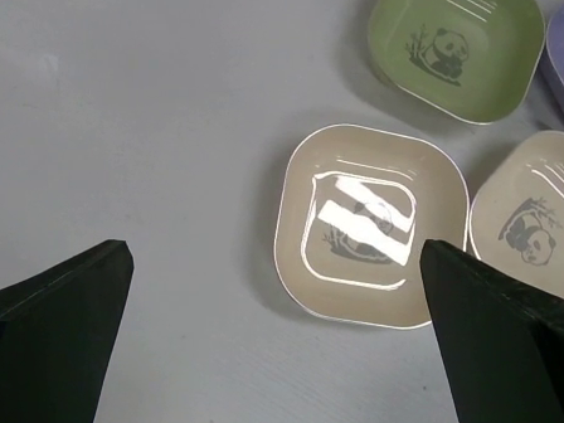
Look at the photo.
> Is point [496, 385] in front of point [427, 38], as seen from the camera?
yes
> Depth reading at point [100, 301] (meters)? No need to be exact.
0.13 metres
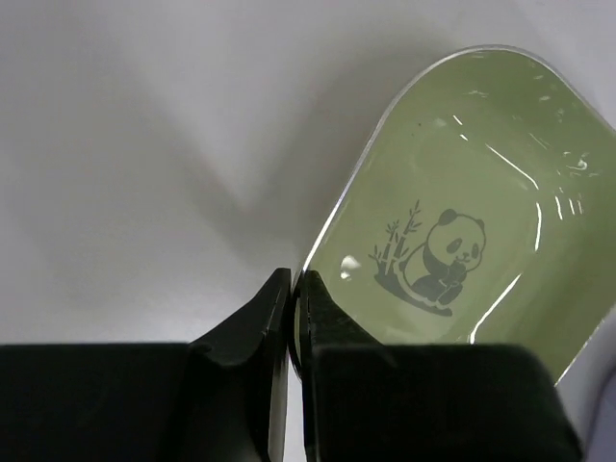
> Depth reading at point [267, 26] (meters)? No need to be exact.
0.14 metres
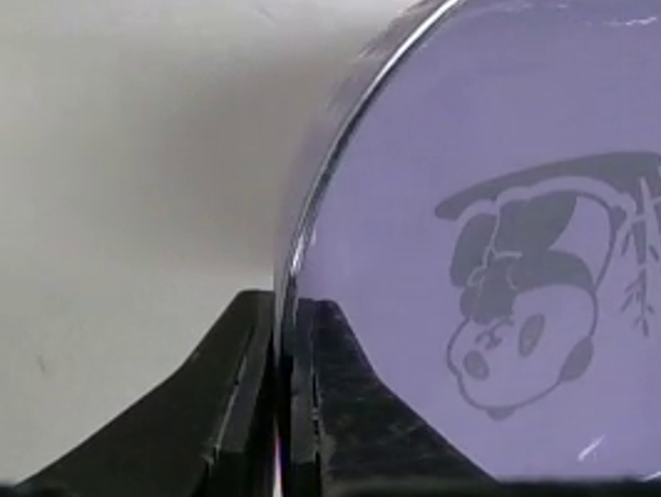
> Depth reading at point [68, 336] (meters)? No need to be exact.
0.25 metres
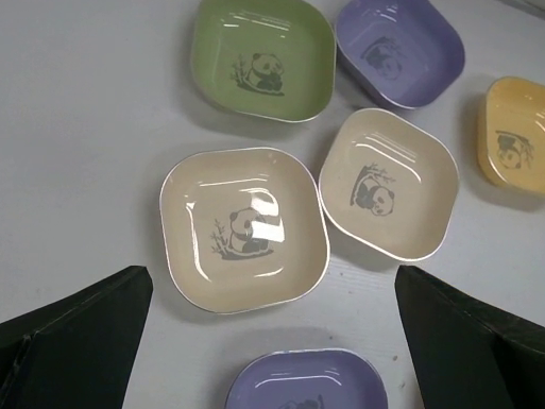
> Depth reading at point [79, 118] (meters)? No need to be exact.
0.39 metres
